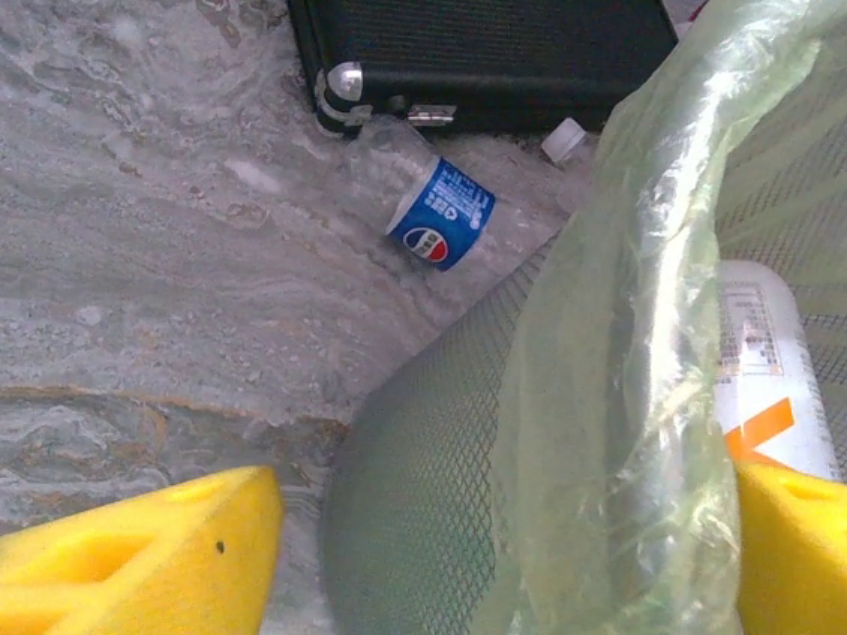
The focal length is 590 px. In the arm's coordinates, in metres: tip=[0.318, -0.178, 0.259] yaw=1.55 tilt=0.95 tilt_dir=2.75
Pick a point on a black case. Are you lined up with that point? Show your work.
Black case: at (501, 24)
Where the gripper would land if it went straight down: (495, 497)
Offset right in the picture ≈ 0.092 m
Offset up in the picture ≈ 0.307 m
Picture right, in the arm's axes = (cos(yaw), sin(yaw)) = (cos(1.55), sin(1.55)) = (0.021, 1.000)
Picture up, in the arm's axes = (-sin(yaw), cos(yaw)) = (-1.000, 0.021)
Move = offset right * picture right + offset up * picture up = 0.092 * (0.021, 1.000) + 0.307 * (-1.000, 0.021) = (-0.305, 0.098) m
Target = tip + move = (0.318, -0.178) + (-0.305, 0.098) = (0.013, -0.080) m
Length of the move = sqrt((-0.305)^2 + 0.098^2) = 0.320 m
Lined up (within 0.02 m)? 0.320 >= 0.02, so no
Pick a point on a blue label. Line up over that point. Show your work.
Blue label: at (444, 222)
Where the gripper would land if it went straight down: (495, 497)
Offset right in the picture ≈ 0.063 m, ignoring height (the point only appears left of the landing spot because of the viewpoint)
Offset up in the picture ≈ 0.157 m
Picture right, in the arm's axes = (cos(yaw), sin(yaw)) = (cos(1.55), sin(1.55)) = (0.021, 1.000)
Picture up, in the arm's axes = (-sin(yaw), cos(yaw)) = (-1.000, 0.021)
Move = offset right * picture right + offset up * picture up = 0.063 * (0.021, 1.000) + 0.157 * (-1.000, 0.021) = (-0.156, 0.066) m
Target = tip + move = (0.318, -0.178) + (-0.156, 0.066) = (0.162, -0.112) m
Length of the move = sqrt((-0.156)^2 + 0.066^2) = 0.169 m
Lined up before the move (within 0.02 m)? 0.169 >= 0.02, so no
